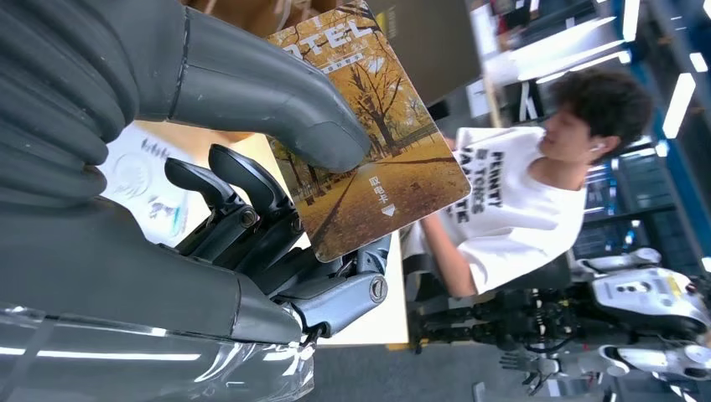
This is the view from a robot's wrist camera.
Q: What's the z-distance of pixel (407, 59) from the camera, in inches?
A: About 18.3 in
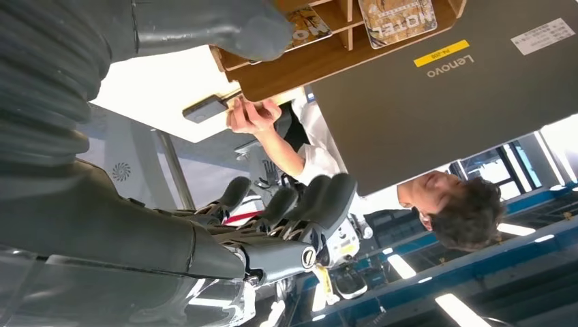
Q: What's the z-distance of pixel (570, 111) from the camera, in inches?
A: About 11.3 in
